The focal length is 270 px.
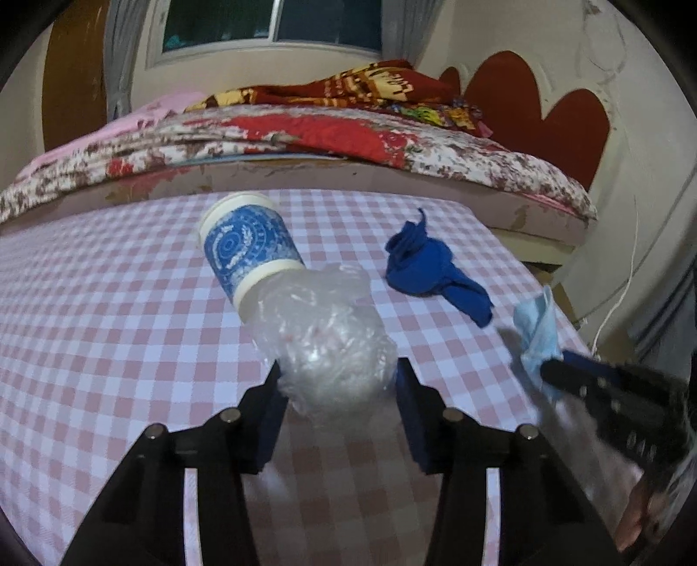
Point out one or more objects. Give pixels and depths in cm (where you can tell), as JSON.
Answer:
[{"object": "dark blue cloth", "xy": [429, 268], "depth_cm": 19.6}, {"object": "paper cup", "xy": [246, 248], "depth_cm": 15.3}, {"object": "pink-and-white checked tablecloth", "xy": [109, 314]}]

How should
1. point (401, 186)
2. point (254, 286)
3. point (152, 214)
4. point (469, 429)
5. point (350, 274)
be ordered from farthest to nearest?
point (401, 186)
point (152, 214)
point (254, 286)
point (350, 274)
point (469, 429)

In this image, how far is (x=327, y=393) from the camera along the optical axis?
91 millimetres

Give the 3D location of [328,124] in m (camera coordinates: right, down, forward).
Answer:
(-0.023, -0.304, 0.401)

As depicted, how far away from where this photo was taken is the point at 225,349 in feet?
0.525

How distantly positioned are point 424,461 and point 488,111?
1542 mm

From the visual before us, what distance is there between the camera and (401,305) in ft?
0.682

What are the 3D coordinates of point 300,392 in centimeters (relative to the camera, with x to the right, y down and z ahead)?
(-1.5, 3.4, 9.2)

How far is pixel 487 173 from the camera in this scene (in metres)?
0.451

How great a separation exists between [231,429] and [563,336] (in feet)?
0.949

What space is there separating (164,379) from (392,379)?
0.449ft

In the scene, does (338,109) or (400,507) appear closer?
(400,507)

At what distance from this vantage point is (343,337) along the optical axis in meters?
0.097

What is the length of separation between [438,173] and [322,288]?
0.429m

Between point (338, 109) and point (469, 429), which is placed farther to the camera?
point (338, 109)

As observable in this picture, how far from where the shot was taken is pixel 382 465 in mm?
119

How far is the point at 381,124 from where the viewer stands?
0.481m

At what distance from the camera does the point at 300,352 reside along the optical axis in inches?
3.69
